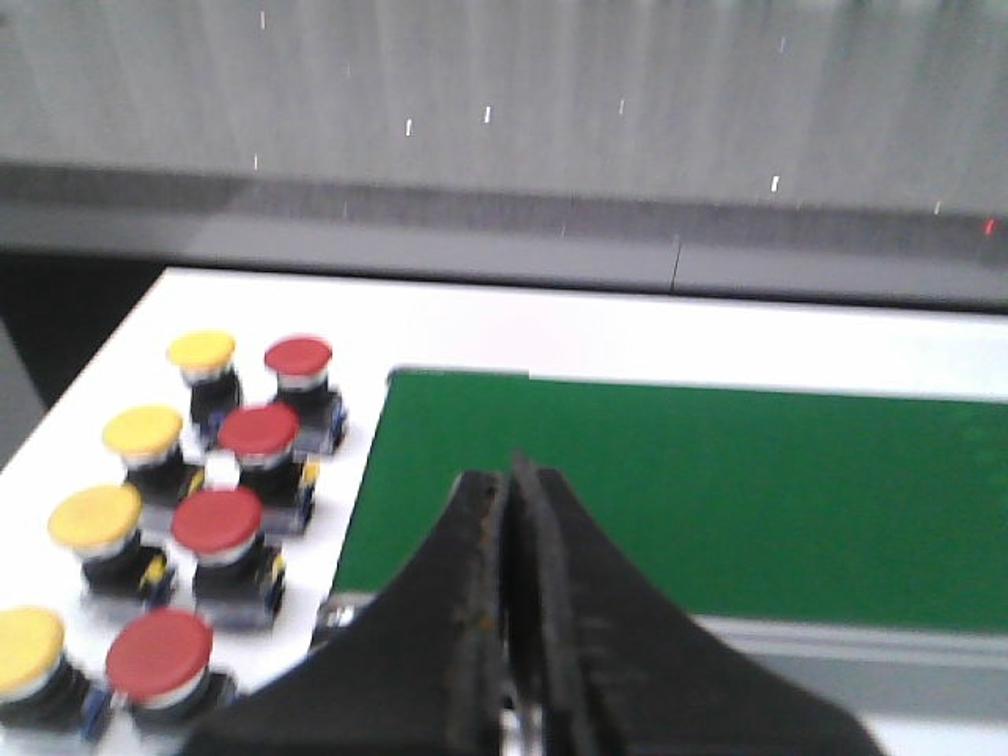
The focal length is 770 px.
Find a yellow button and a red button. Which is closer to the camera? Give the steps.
Yellow button: pixel (100, 515), depth ≈ 34.7 cm
Red button: pixel (159, 652), depth ≈ 29.8 cm
Depths: 29.8 < 34.7
Answer: red button
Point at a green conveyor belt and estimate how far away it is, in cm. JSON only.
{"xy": [852, 511], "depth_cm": 36.0}
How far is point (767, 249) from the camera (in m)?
0.587
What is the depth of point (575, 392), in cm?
42.4
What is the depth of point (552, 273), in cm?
62.1
